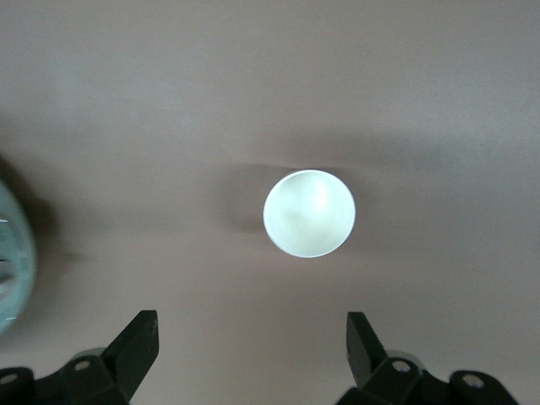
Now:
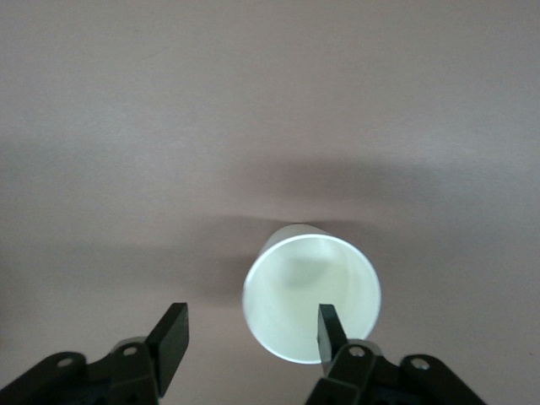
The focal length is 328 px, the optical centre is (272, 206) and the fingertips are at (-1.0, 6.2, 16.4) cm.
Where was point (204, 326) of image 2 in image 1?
[231, 246]
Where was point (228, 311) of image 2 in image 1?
[249, 235]
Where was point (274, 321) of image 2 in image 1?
[284, 233]
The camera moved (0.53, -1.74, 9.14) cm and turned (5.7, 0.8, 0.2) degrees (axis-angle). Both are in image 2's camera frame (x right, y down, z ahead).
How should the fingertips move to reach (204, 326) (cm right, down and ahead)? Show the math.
Same point in image 1: (231, 246)
Lens distortion: small
Corrected for the turn = (231, 246) rotated by (-5.7, -0.8, -0.2) degrees = (226, 280)
Disparity in y = 280 - 326 = -46 px
Pixels from centre = 280 - 206 = 74 px
Depth = (focal length · move down - pixels from centre · move ahead) / disparity = (328 · (-1.74) - 74 · 9.14) / (-46) = (-570.72 - 676.36) / (-46) = -1247.08 / (-46) = 27.1 cm
Right of the camera ≈ -5.7 cm
Down from the camera ≈ 10.1 cm
From the fingertips = (right, down, depth) - fingertips = (-5.7, 10.1, 27.1) - (-1.0, 6.2, 16.4) = (-4.7, 3.9, 10.7) cm
Between the fingers? no
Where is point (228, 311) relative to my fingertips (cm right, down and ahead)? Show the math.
Same point in image 1: (249, 235)
Lens distortion: small
Corrected for the turn = (249, 235) rotated by (-5.7, -0.8, -0.2) degrees = (244, 268)
Disparity in y = 268 - 311 = -43 px
Pixels from centre = 268 - 206 = 62 px
Depth = (focal length · move down - pixels from centre · move ahead) / disparity = (328 · (-1.74) - 62 · 9.14) / (-43) = (-570.72 - 566.68) / (-43) = -1137.4 / (-43) = 26.5 cm
Right of the camera = (x - centre x) · depth / focal length = (228 - 272) · 26.5 / 328 = -3.6 cm
Down from the camera = (y - centre y) · depth / focal length = (311 - 206) · 26.5 / 328 = 8.5 cm
From the fingertips = (right, down, depth) - fingertips = (-3.6, 8.5, 26.5) - (-1.0, 6.2, 16.4) = (-2.6, 2.3, 10.1) cm
Between the fingers? no
